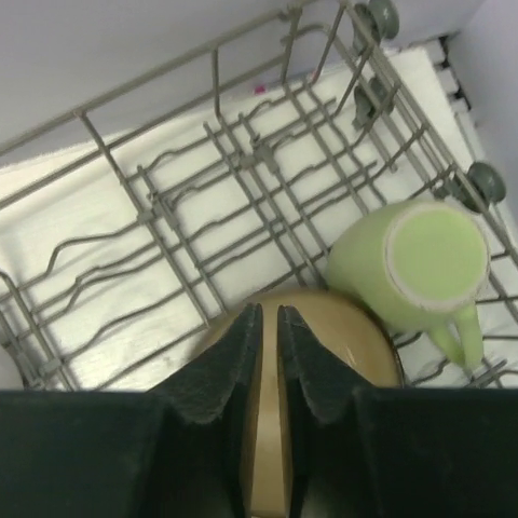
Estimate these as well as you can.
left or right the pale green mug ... right
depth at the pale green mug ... 23.5 cm
